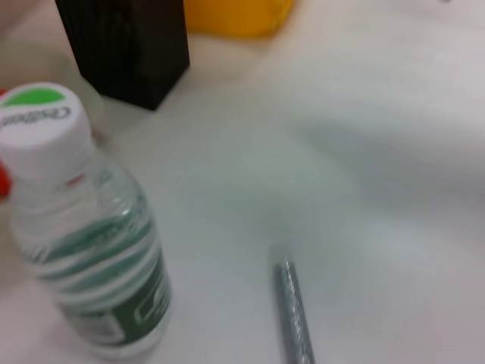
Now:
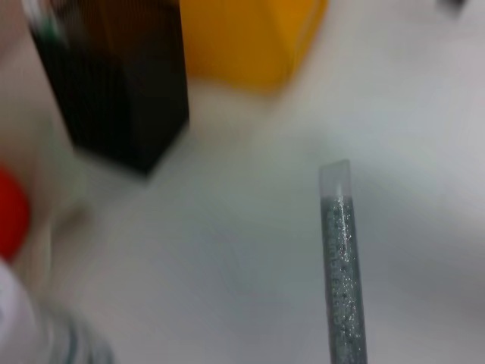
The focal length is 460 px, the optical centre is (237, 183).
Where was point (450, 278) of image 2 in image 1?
[417, 207]
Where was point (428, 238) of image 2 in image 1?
[398, 175]
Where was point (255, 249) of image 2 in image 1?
[251, 189]
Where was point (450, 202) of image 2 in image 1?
[417, 146]
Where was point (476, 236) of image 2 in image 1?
[439, 173]
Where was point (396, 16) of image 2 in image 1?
out of view
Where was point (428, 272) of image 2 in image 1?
[399, 202]
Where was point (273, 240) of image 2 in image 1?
[266, 181]
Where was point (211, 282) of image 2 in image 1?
[214, 216]
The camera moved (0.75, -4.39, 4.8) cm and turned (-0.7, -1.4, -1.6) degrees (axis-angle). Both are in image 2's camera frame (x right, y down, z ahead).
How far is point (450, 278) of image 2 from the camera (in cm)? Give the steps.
Same point in image 1: (417, 207)
Lens distortion: small
With the camera's turn undone = (417, 207) rotated by (0.7, 1.4, 1.6) degrees = (429, 207)
Parallax in y = 207 - 278 = -71 px
Pixels from centre = 207 - 183 = 24 px
Depth = (focal length · move down - pixels from centre · move ahead) / parallax = (460 · (-4.39) - 24 · 4.8) / (-71) = (-2019.4 - 115.2) / (-71) = -2134.6 / (-71) = 30.1 cm
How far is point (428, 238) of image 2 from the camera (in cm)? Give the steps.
Same point in image 1: (398, 175)
Lens distortion: small
With the camera's turn undone = (398, 175) rotated by (0.7, 1.4, 1.6) degrees = (411, 174)
Parallax in y = 174 - 238 = -64 px
Pixels from centre = 174 - 183 = -9 px
Depth = (focal length · move down - pixels from centre · move ahead) / parallax = (460 · (-4.39) - (-9) · 4.8) / (-64) = (-2019.4 - (-43.2)) / (-64) = -1976.2 / (-64) = 30.9 cm
